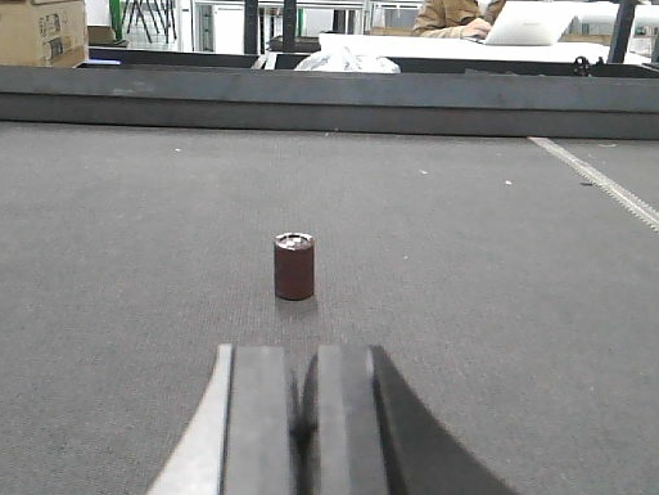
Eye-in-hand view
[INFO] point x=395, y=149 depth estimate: 0.826m
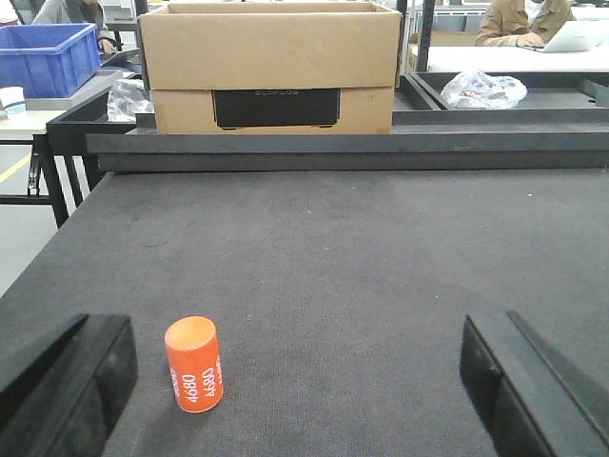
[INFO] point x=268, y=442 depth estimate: 0.419m
